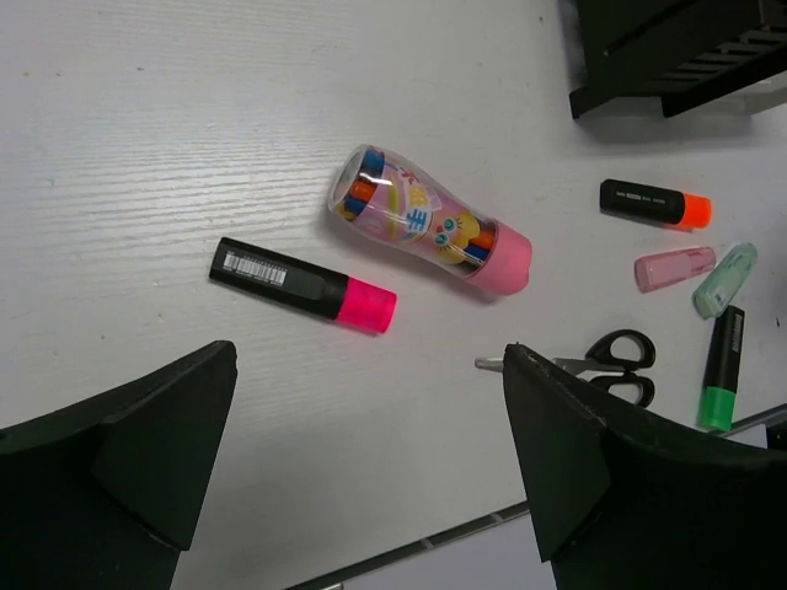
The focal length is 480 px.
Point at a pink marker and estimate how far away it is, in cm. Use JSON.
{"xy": [303, 285], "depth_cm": 26.4}
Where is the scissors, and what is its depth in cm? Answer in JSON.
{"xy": [603, 364], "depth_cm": 35.7}
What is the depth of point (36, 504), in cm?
6.6
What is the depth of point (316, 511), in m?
0.280
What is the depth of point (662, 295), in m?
0.390
